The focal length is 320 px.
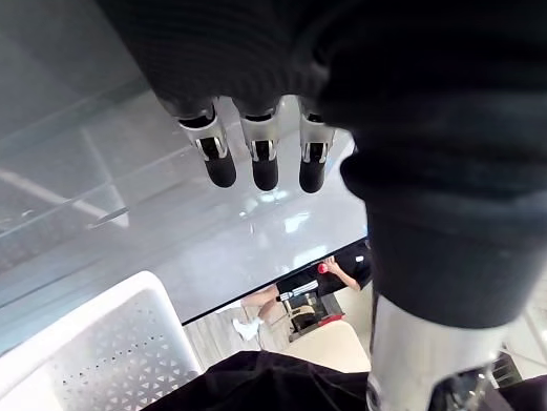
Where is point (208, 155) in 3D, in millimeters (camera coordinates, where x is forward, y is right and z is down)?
(143, -29, -22)

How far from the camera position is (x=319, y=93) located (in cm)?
6.2

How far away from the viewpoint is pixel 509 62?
0.04m

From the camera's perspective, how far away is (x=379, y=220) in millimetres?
63

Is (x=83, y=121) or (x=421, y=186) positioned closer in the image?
(x=421, y=186)

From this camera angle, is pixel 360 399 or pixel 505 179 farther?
pixel 360 399

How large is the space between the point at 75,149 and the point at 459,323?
0.16 metres

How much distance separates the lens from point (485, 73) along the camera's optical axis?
42 mm

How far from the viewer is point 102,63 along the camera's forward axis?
0.385 feet

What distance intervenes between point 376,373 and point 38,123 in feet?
0.49

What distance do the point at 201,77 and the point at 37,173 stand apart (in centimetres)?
12.2

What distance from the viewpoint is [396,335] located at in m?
0.07

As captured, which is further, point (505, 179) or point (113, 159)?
point (113, 159)

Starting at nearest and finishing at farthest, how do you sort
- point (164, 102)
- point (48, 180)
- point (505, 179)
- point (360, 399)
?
point (505, 179) < point (164, 102) < point (360, 399) < point (48, 180)

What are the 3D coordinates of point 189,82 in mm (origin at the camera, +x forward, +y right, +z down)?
(78, -20, -28)

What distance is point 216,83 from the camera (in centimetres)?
7.6

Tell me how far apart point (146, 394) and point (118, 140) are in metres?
0.32

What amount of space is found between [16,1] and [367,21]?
0.10 meters

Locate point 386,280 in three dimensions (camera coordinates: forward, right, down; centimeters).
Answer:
(6.7, 2.5, 1.6)

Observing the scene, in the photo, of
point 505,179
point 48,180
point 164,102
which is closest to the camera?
point 505,179

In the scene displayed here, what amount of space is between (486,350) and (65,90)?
0.491ft

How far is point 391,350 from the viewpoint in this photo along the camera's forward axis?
71 mm

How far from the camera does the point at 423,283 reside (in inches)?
2.36
